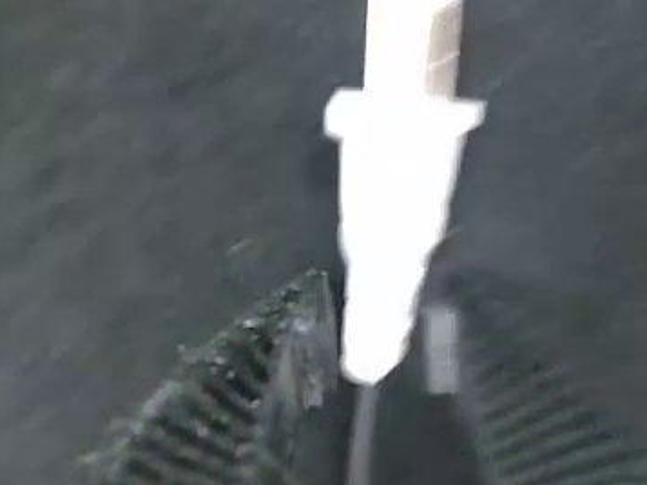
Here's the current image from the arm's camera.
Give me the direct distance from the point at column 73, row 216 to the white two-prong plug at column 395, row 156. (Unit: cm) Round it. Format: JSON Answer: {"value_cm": 4}
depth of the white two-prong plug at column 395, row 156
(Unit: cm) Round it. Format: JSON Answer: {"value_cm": 11}
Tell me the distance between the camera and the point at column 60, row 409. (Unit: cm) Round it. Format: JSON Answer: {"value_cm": 12}
